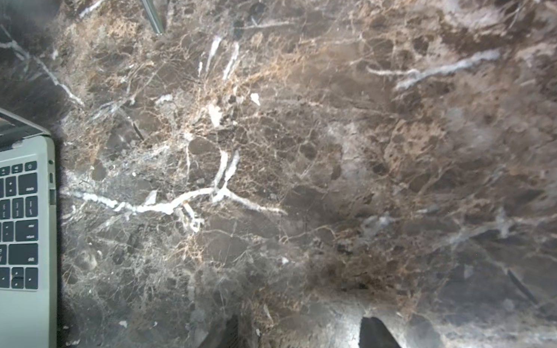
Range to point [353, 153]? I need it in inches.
Roughly 5.4 inches from the viewpoint.
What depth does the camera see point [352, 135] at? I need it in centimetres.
The camera is 13.9 centimetres from point [352, 135].
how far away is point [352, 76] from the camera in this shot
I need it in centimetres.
14.2 centimetres, roughly.
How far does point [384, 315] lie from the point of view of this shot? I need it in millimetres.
I'd estimate 125 millimetres.
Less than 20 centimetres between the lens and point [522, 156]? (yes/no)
yes
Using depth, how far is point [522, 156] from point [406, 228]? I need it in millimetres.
roughly 60 millimetres
